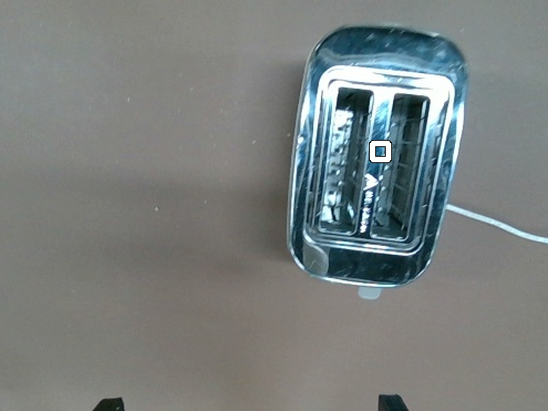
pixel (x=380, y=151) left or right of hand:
right
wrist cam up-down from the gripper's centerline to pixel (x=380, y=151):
12.2 cm up
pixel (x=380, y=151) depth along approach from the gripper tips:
25.9 cm
